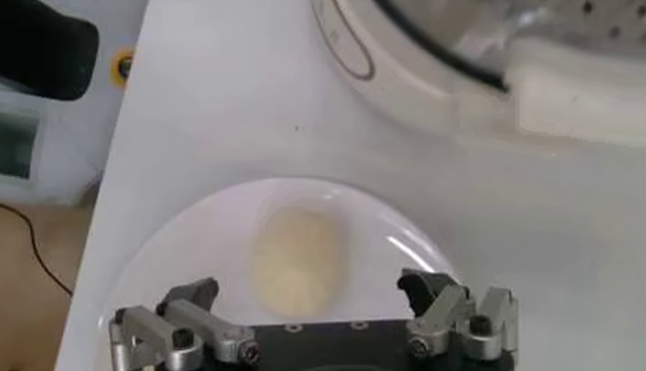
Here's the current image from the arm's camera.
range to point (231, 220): 36.8 centimetres
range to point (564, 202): 43.9 centimetres
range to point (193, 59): 39.9 centimetres
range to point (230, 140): 39.5 centimetres
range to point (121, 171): 37.6 centimetres
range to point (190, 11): 40.5 centimetres
